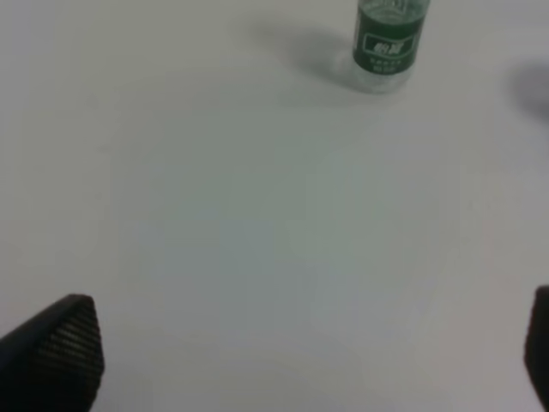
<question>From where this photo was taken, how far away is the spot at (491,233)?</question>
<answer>It's 380 millimeters away.</answer>
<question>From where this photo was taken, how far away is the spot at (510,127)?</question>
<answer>It's 446 millimeters away.</answer>
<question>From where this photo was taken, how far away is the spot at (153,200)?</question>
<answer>It's 396 millimeters away.</answer>
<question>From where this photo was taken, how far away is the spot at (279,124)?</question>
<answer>It's 447 millimeters away.</answer>
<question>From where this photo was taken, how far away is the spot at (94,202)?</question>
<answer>It's 395 millimeters away.</answer>
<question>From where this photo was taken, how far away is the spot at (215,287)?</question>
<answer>It's 351 millimeters away.</answer>
